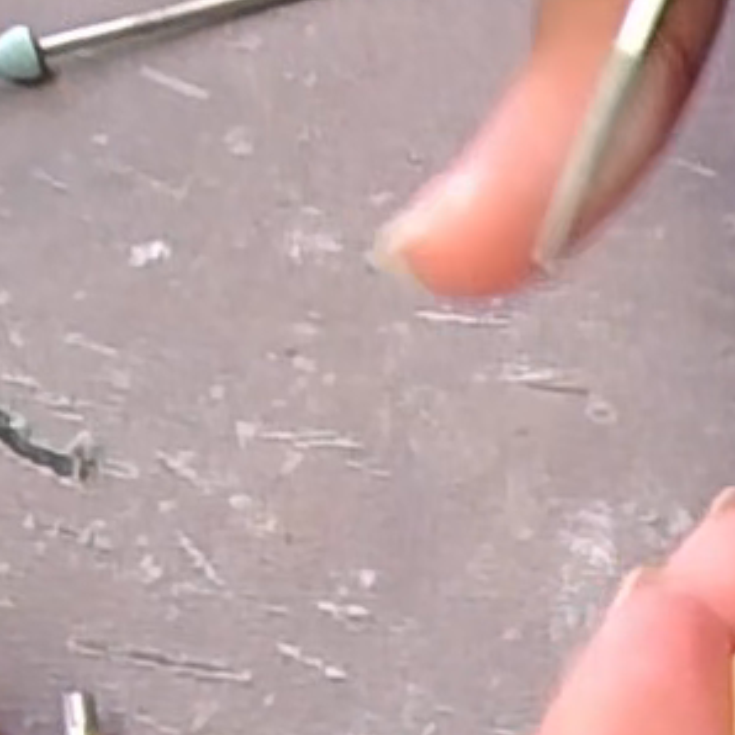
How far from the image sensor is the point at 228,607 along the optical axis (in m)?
0.16

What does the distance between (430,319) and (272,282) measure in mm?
19

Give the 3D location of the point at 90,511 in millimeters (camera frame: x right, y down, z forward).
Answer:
(-29, 15, 164)

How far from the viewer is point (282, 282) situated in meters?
0.18

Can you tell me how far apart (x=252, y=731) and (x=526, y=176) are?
0.07m

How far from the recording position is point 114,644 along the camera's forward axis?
15.7 centimetres

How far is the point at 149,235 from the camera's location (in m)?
0.18

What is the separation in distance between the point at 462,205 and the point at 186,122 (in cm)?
9.3

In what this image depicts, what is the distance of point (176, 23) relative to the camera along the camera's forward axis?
192 millimetres

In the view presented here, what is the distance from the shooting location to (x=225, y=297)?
17.5 centimetres

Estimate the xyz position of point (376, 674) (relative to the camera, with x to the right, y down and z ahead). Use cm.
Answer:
(0.1, 3.0, 15.4)

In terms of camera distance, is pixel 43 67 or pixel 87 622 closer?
pixel 87 622

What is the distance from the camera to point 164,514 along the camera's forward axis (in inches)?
6.42

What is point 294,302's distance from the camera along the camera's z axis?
0.17 metres

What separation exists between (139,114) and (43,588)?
0.06m

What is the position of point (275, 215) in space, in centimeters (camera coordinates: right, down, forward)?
(-1.1, -1.7, 17.9)

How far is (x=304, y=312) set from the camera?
0.17m

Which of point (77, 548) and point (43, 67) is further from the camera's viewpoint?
point (43, 67)

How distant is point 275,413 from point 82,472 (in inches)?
0.84

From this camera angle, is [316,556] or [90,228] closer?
[316,556]

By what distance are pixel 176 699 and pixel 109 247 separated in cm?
5.4
